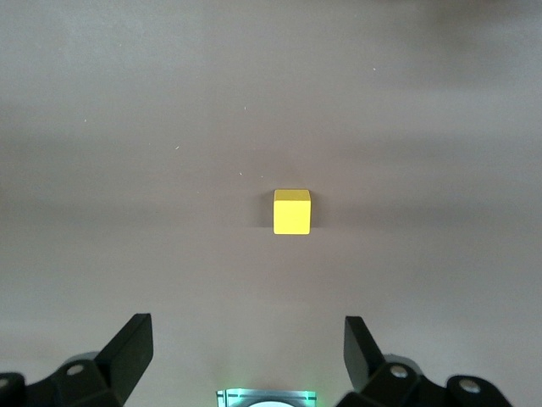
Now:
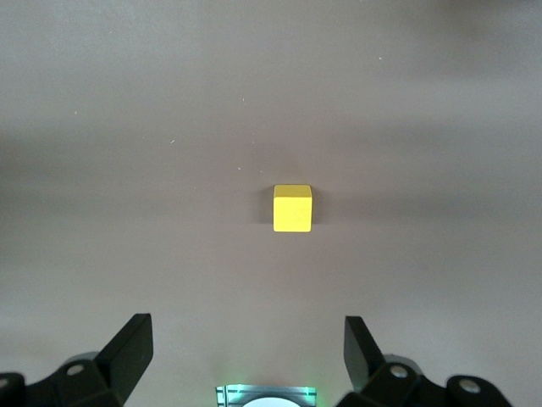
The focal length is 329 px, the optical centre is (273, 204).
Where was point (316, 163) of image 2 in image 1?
[314, 168]
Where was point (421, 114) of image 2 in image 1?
[414, 122]
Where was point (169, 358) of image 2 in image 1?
[171, 361]
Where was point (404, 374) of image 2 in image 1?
on the gripper
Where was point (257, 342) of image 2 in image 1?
[257, 346]
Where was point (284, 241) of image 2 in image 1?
[284, 244]
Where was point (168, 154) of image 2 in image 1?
[172, 160]
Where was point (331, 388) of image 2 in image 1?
[331, 393]
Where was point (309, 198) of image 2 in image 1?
[308, 202]
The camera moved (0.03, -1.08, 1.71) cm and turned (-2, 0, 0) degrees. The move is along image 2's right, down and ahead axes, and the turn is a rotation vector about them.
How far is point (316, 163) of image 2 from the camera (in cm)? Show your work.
Match in image 1: (314, 168)
Lens distortion: small
Corrected for the turn = (314, 168) rotated by (2, 0, 0) degrees = (314, 156)
Parallax in y = 156 - 163 = -7 px, too small to triangulate
Depth by eye ~ 44.7 cm
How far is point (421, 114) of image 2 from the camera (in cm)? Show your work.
Match in image 1: (414, 122)
Lens distortion: small
Corrected for the turn = (414, 122) rotated by (2, 0, 0) degrees = (415, 110)
Parallax in x = 415 - 421 = -6 px, too small to triangulate
Depth by eye ~ 41.8 cm
